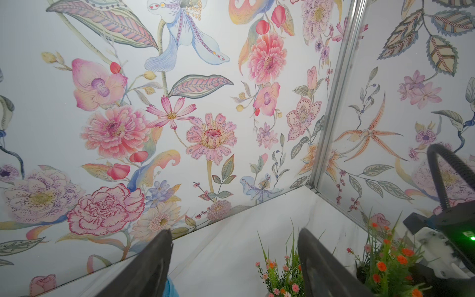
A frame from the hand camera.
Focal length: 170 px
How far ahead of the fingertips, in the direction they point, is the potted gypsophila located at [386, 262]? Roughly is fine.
About 8 cm, forward only.

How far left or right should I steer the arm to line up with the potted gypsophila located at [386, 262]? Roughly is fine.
Estimate: 22 cm right.

